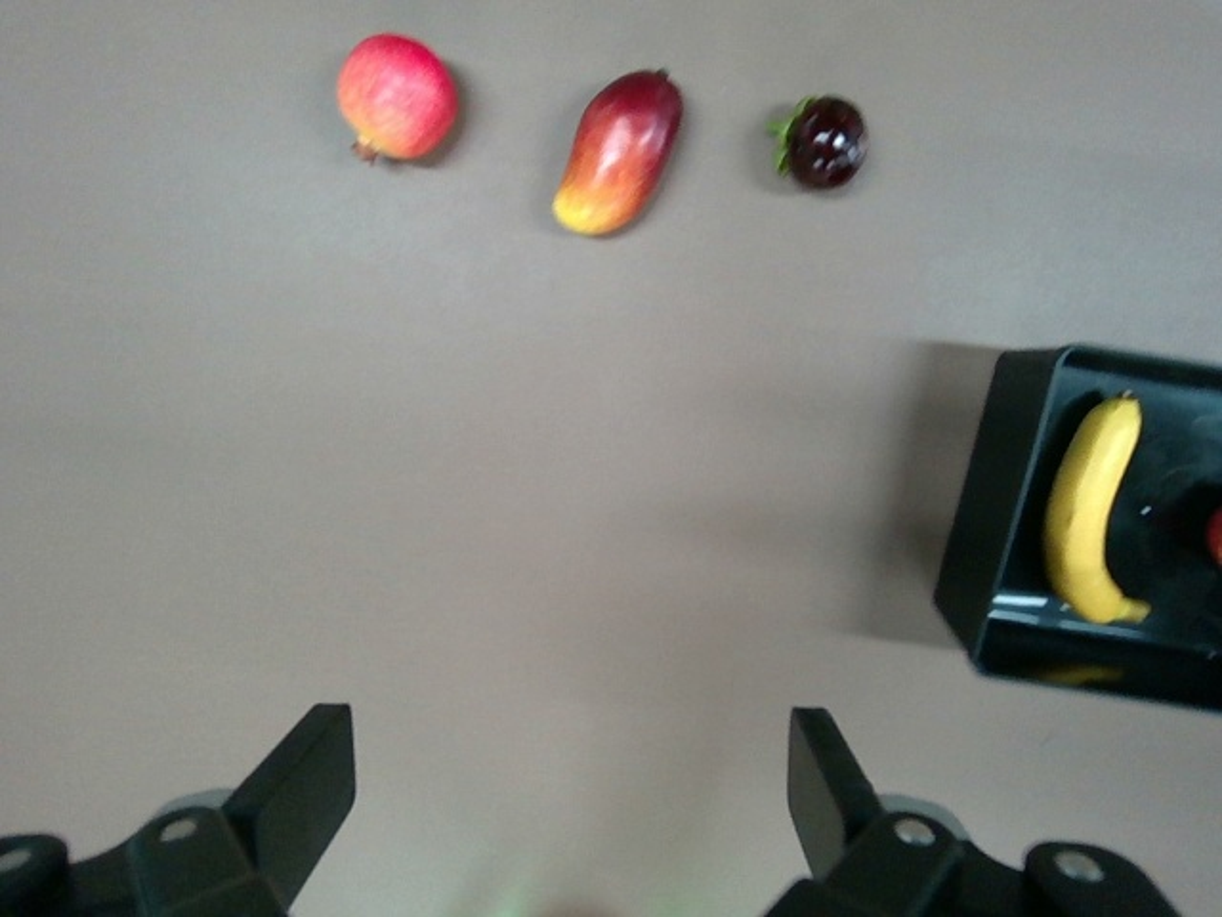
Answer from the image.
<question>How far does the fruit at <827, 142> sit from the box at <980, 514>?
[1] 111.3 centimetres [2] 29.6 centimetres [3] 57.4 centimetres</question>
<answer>2</answer>
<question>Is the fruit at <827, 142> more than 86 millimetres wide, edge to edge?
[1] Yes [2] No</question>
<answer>2</answer>
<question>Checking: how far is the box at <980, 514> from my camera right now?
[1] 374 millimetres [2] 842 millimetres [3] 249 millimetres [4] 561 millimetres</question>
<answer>4</answer>
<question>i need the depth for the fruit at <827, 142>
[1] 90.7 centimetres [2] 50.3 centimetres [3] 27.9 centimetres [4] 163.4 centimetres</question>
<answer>2</answer>
